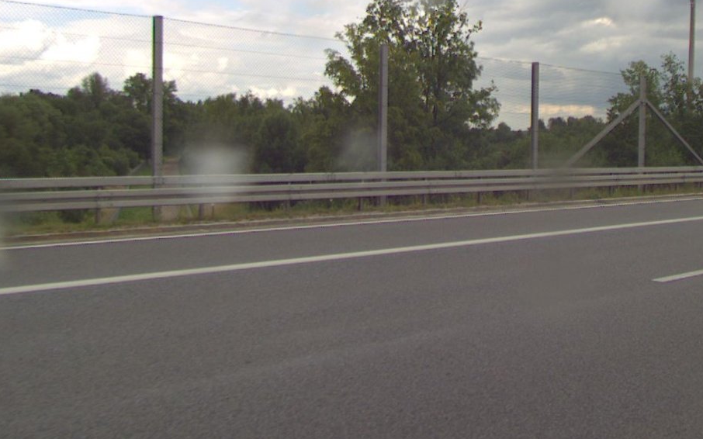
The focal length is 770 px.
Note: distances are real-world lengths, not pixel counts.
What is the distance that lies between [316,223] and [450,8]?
3353 centimetres

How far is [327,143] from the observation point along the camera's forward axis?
3880cm

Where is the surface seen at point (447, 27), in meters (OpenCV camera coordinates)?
(5.30, -10.18, 41.56)

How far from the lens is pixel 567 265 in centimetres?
965

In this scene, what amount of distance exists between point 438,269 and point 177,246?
421cm

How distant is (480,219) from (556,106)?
29.9ft

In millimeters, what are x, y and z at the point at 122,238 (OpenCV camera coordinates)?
(-3631, 269, 12600)

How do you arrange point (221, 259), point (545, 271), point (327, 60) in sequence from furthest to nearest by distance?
point (327, 60)
point (221, 259)
point (545, 271)

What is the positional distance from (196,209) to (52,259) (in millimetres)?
5150

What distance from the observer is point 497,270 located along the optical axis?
367 inches

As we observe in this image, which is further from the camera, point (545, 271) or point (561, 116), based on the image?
point (561, 116)

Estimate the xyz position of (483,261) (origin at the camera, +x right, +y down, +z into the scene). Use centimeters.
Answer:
(172, 52, 997)

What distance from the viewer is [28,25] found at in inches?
551

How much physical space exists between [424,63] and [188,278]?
110 ft

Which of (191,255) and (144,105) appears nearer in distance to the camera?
(191,255)

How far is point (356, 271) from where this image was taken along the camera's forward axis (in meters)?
9.21

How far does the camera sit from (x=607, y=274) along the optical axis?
8.93m

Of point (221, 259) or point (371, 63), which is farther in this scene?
point (371, 63)

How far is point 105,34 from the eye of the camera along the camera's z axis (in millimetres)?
15072

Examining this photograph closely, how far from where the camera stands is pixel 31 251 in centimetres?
1111

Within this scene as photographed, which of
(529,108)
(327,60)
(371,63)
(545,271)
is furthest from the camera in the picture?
(327,60)

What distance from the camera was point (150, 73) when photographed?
51.2ft

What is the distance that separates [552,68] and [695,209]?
6996mm
